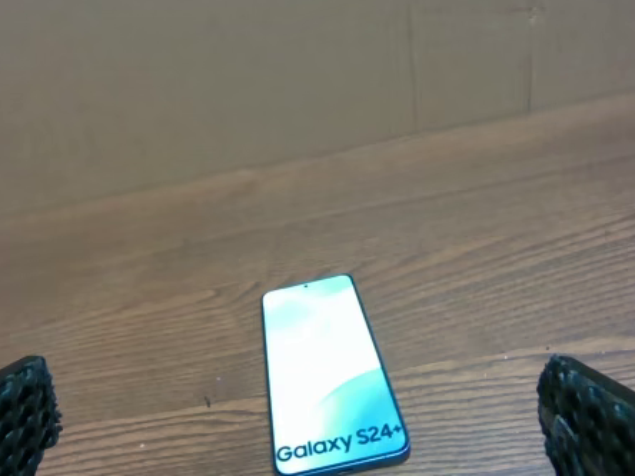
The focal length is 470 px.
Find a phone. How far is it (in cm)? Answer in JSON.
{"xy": [339, 433], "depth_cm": 26.1}
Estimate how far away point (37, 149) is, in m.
0.615
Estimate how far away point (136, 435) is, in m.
0.300
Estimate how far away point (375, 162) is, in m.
0.564
